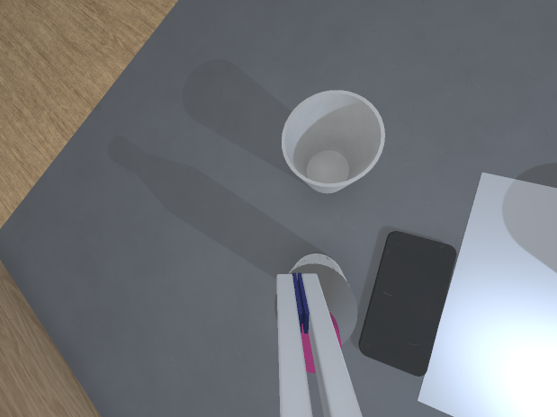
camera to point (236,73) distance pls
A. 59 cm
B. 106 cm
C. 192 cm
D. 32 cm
D.
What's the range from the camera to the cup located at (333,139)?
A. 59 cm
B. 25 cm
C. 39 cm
B.
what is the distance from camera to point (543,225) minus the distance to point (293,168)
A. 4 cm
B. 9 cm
A.
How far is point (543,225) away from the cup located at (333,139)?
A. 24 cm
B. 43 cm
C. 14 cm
A.
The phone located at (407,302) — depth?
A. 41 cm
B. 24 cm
B.
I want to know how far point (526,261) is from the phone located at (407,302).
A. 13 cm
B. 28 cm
A.
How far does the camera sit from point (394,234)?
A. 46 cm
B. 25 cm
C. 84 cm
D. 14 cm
B.
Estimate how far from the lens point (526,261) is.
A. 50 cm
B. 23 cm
B.
